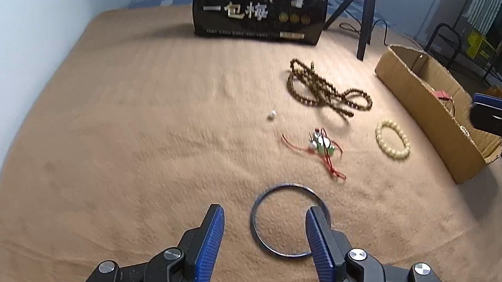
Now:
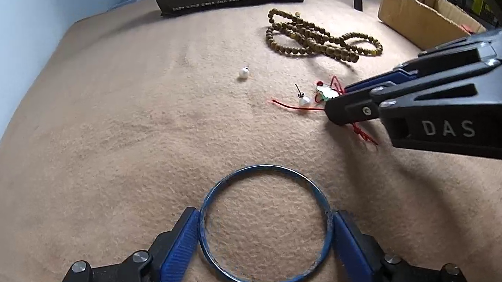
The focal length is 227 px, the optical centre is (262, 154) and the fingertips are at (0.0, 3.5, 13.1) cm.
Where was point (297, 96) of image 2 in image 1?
[308, 140]
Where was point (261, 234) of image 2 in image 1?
[283, 225]
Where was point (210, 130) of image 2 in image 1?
[250, 156]
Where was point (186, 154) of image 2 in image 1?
[234, 169]
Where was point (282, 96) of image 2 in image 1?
[298, 137]
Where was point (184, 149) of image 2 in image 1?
[232, 166]
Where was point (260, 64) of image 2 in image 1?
[283, 107]
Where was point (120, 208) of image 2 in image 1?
[183, 202]
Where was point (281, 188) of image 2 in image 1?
[296, 199]
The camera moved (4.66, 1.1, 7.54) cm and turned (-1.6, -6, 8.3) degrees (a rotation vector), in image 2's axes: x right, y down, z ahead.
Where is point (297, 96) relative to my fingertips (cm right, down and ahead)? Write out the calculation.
In image 1: (308, 140)
Lens distortion: small
With the camera's turn undone = (308, 140) rotated by (1.6, 6, -8.3) degrees = (330, 125)
Disparity in x = 330 - 297 = 33 px
Pixels from centre = 330 - 262 = 68 px
Depth = (focal length * move right - pixels from centre * move ahead) / disparity = (227 * 4.66 - 68 * 7.54) / 33 = (1057.82 - 512.72) / 33 = 545.1 / 33 = 16.5 cm
Right of the camera = (x - centre x) * depth / focal length = (297 - 262) * 16.5 / 227 = 2.5 cm
Down from the camera = (y - centre y) * depth / focal length = (96 - 154) * 16.5 / 227 = -4.2 cm
From the fingertips = (right, down, depth) - fingertips = (2.5, -4.2, 16.5) - (0.0, 3.5, 13.1) = (2.5, -7.7, 3.4) cm
Would closing now pinch that exact spot? no
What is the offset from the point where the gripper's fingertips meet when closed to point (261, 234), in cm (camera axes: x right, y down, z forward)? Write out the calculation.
In image 1: (283, 225)
Lens distortion: small
With the camera's turn undone = (283, 225) rotated by (1.6, 6, -8.3) degrees = (317, 214)
Disparity in x = 317 - 261 = 56 px
Pixels from centre = 317 - 262 = 55 px
Depth = (focal length * move right - pixels from centre * move ahead) / disparity = (227 * 4.66 - 55 * 7.54) / 56 = (1057.82 - 414.7) / 56 = 643.12 / 56 = 11.5 cm
Right of the camera ~ -0.1 cm
Down from the camera ~ 4.2 cm
From the fingertips = (right, down, depth) - fingertips = (-0.1, 4.2, 11.5) - (0.0, 3.5, 13.1) = (-0.1, 0.7, -1.6) cm
Would closing now pinch that exact spot? yes
